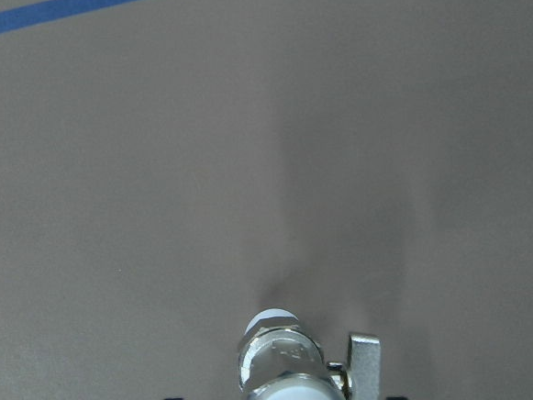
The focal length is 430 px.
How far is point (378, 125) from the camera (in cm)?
22.9
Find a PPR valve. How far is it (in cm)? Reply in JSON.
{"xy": [282, 363], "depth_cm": 17.1}
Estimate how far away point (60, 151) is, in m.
0.22
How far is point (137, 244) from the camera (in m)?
0.23
